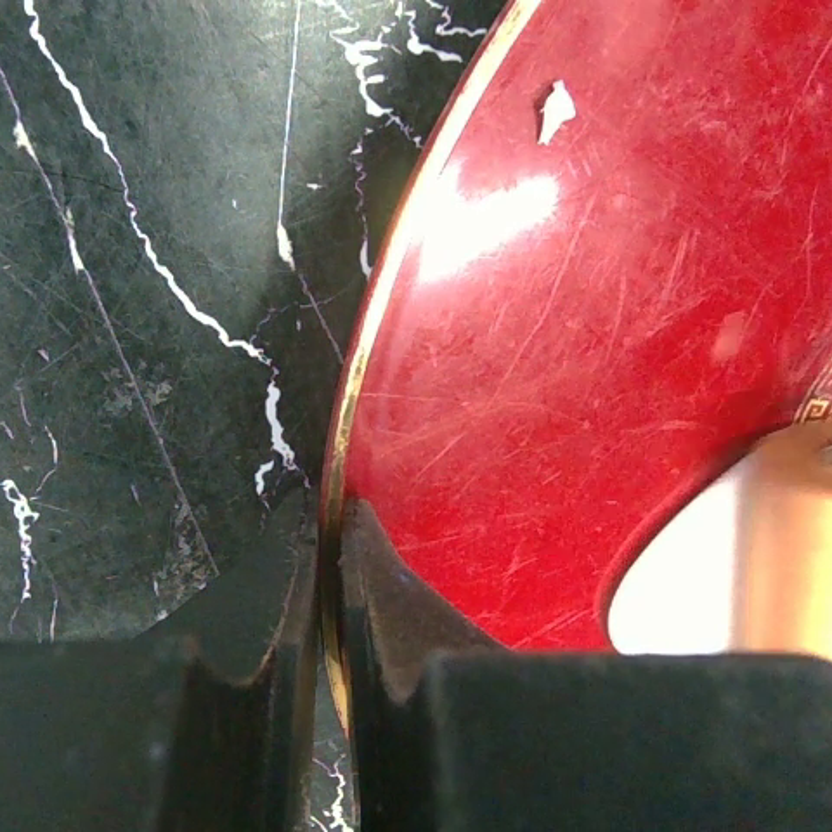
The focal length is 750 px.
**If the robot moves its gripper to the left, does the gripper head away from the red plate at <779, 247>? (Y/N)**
Y

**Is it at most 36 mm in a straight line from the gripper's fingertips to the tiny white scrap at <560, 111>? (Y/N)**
N

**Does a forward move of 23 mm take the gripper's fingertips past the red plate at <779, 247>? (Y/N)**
N

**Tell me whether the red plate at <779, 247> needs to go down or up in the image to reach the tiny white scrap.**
up

